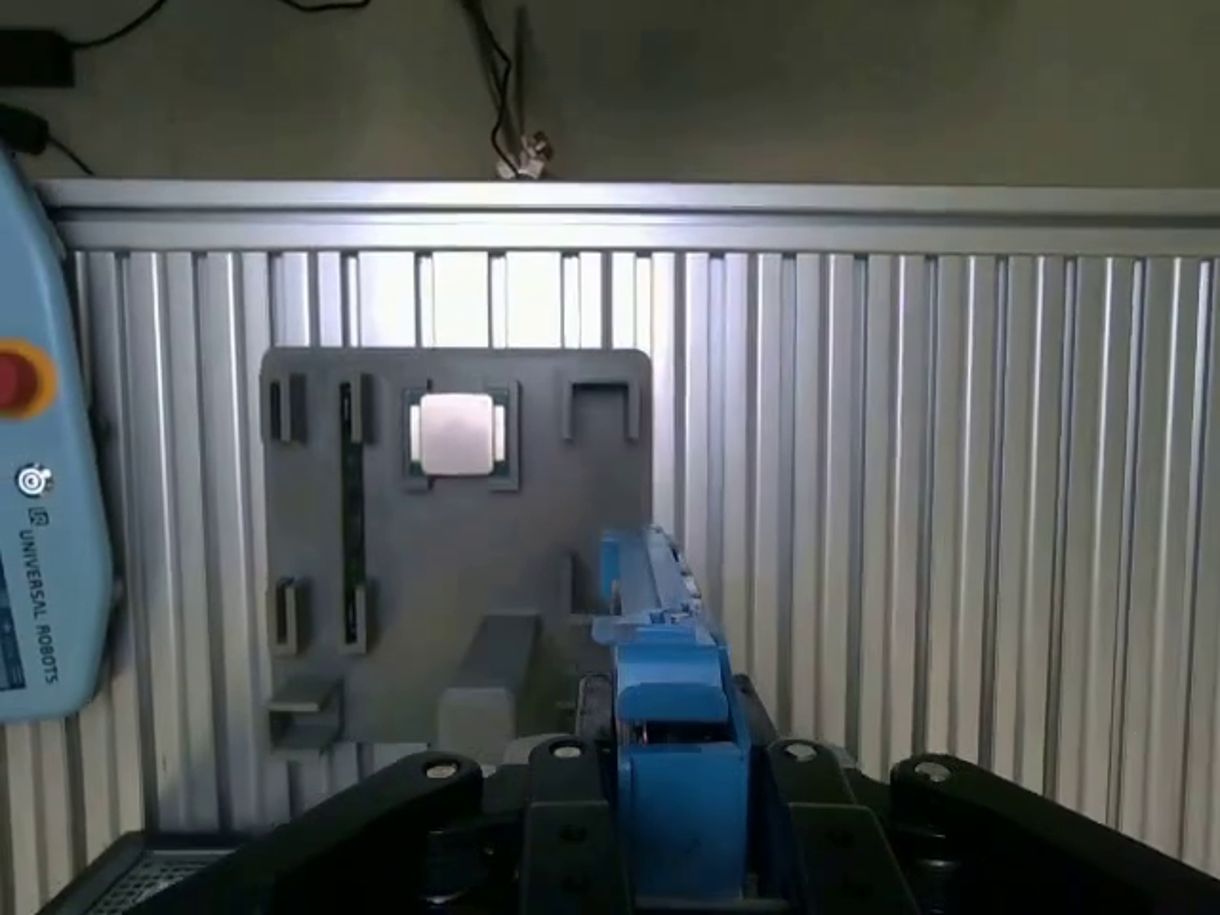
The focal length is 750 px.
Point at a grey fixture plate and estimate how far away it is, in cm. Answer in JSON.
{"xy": [498, 574], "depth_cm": 40.9}
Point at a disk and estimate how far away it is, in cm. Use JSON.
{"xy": [658, 639], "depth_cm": 13.0}
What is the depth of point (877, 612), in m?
0.423
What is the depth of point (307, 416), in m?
0.395
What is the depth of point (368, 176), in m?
1.203
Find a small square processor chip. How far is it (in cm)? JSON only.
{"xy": [460, 431], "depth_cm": 38.7}
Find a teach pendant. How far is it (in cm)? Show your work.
Position in the image: (39, 517)
Endpoints: (57, 237), (57, 717)
Size in pixels = 717 - 237 = 480 px
Real size ~ 24.1 cm
Depth = focal length * real size / size in pixels = 750 * 24.1 / 480 = 37.7 cm
